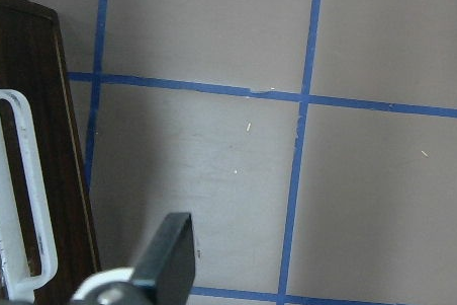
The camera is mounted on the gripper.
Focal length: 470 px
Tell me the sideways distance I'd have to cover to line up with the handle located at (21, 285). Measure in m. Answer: left: 0.238 m
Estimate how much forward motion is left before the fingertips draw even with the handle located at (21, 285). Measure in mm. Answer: about 185 mm
